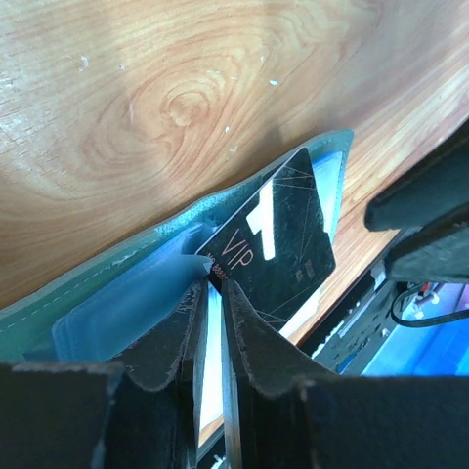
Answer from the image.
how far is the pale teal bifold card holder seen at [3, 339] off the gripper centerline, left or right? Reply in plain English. 0.049 meters to the left, approximately.
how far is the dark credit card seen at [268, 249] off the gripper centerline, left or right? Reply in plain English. 0.020 meters to the right, approximately.
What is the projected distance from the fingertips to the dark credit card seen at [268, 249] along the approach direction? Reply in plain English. About 0.015 meters along the axis.
